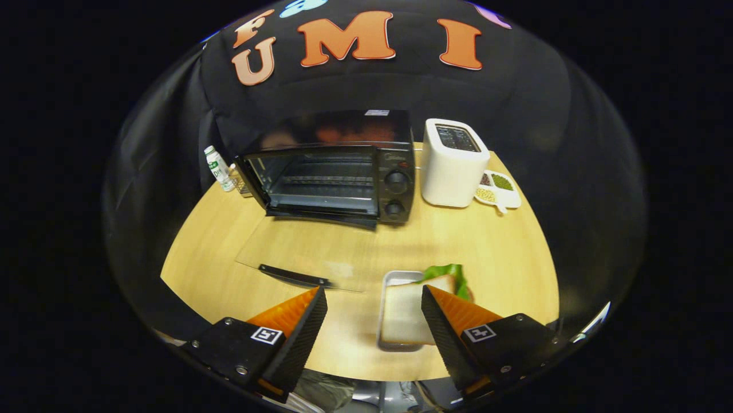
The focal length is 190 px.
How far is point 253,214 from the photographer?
431mm

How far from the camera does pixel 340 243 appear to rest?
0.359 meters

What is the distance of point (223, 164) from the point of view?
0.436 metres

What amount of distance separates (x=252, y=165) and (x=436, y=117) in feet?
1.992

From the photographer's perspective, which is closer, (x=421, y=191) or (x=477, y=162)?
(x=477, y=162)

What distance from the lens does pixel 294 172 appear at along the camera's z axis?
0.455 meters

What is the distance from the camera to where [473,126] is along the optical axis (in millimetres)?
554

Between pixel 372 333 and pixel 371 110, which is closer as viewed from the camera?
pixel 372 333

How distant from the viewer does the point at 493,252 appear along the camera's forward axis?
30.8cm

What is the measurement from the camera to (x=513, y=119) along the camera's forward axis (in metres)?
0.465

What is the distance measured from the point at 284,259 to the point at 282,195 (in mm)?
168

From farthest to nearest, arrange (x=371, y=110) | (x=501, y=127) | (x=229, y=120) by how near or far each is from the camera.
1. (x=229, y=120)
2. (x=501, y=127)
3. (x=371, y=110)

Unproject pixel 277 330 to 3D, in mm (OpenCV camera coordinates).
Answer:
(-51, 72, 74)

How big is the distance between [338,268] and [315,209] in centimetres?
14.8

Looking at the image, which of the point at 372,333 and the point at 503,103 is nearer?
the point at 372,333

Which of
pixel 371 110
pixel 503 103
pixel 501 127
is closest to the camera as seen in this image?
pixel 371 110

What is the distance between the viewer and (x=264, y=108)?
2.031ft

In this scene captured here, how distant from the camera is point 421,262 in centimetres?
31.7

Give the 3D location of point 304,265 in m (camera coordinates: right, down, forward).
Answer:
(-0.128, 0.112, 0.330)

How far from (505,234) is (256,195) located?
55.4 cm

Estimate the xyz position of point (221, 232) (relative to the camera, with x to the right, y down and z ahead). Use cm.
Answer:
(-42.0, 5.9, 39.8)

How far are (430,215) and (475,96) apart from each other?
533mm

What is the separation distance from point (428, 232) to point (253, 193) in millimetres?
385
